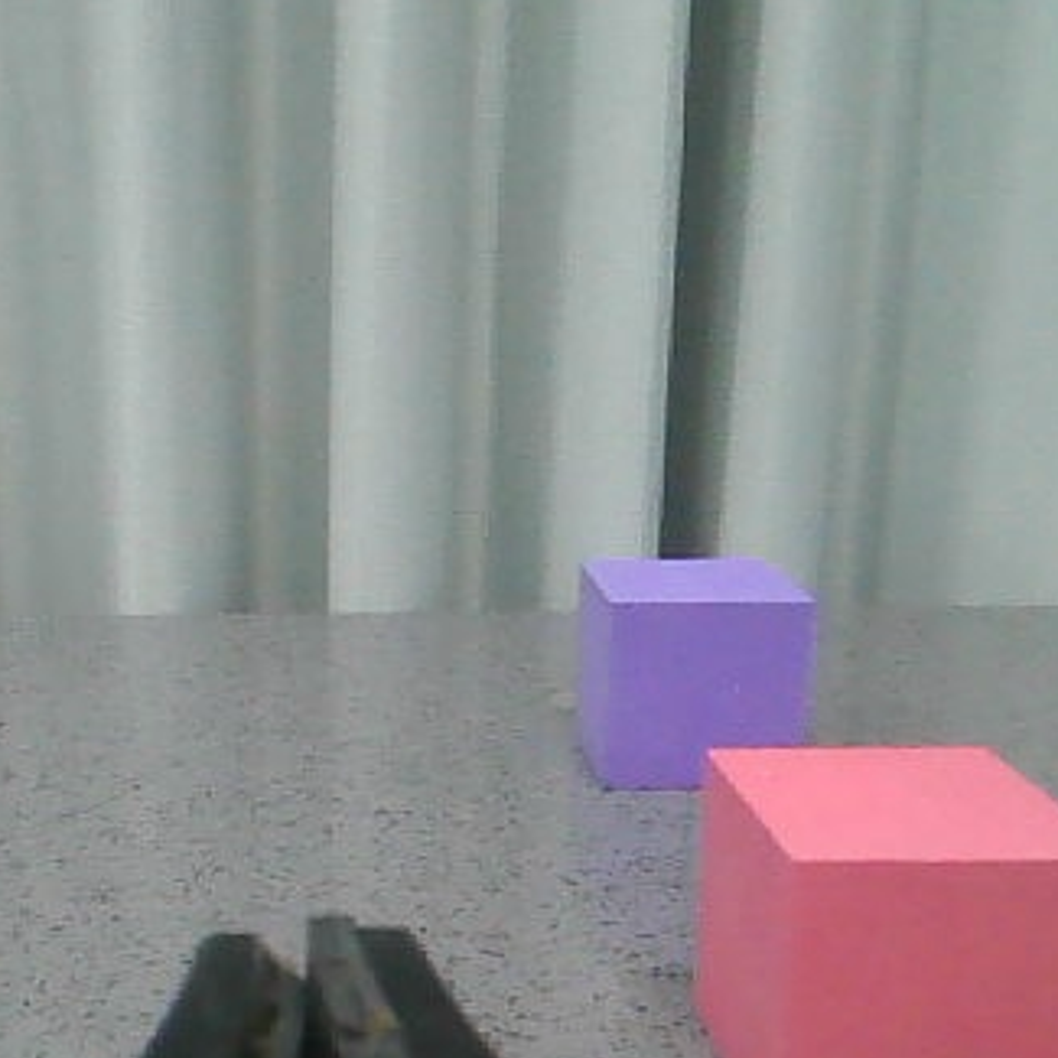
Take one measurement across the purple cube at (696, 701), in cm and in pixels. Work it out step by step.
Actual size ≈ 7.3 cm
Edges: (696, 561), (696, 786)
Size in the image = 786 - 561 = 225 px
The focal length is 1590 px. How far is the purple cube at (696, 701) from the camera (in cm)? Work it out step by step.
Depth = focal length × actual size / size in the image = 1590 × 7.3 / 225 = 51.6 cm
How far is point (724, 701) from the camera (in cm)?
48.7
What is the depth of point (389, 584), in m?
0.722
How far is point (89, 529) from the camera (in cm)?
73.3
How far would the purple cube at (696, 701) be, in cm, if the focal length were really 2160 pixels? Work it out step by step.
Depth = focal length × actual size / size in the image = 2160 × 7.3 / 225 = 70.1 cm
